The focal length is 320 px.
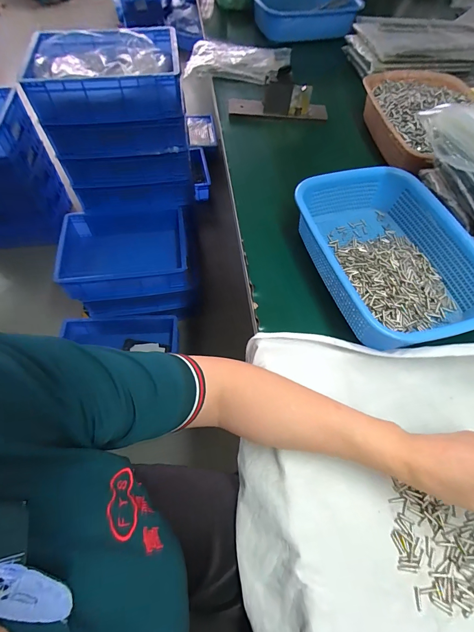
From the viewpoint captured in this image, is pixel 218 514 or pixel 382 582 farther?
pixel 218 514

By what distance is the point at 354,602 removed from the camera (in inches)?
11.46

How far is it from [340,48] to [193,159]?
1032mm

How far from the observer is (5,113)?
3.518 ft

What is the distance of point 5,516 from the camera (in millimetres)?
157

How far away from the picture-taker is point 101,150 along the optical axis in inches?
39.07

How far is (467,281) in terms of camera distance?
452 millimetres

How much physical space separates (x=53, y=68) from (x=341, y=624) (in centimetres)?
128.9

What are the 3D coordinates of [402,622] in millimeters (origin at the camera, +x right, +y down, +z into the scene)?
(146, 271, 286)

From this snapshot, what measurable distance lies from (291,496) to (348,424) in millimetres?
98

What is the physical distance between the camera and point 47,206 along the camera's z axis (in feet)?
4.194

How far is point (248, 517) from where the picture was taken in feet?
1.155

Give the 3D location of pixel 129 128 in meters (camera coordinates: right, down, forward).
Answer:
(-0.315, -0.552, 0.952)

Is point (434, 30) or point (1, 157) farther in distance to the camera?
point (1, 157)

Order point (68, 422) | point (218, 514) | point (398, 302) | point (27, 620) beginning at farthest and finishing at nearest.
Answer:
point (398, 302), point (218, 514), point (68, 422), point (27, 620)

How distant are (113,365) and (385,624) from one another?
1.077 ft

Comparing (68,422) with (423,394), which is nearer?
(68,422)

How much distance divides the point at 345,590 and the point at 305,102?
79.8 centimetres

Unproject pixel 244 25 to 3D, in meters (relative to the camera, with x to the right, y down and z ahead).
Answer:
(0.021, -0.875, 0.978)

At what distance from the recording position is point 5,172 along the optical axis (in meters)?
1.175

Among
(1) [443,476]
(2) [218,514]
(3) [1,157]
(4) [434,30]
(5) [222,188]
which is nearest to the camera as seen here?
(1) [443,476]

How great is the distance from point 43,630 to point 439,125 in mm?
596

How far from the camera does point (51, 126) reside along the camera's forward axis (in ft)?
2.995
